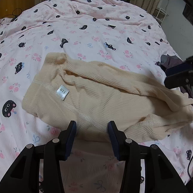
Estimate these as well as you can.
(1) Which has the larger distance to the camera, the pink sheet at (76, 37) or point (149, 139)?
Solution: the pink sheet at (76, 37)
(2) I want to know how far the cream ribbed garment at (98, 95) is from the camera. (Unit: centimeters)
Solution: approx. 13.1 cm
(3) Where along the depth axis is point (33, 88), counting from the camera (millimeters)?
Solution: approx. 105 mm
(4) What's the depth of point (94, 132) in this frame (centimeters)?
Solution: approx. 10.7 cm
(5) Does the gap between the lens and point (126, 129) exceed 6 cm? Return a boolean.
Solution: true
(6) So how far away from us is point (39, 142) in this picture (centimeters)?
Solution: approx. 8.8 cm
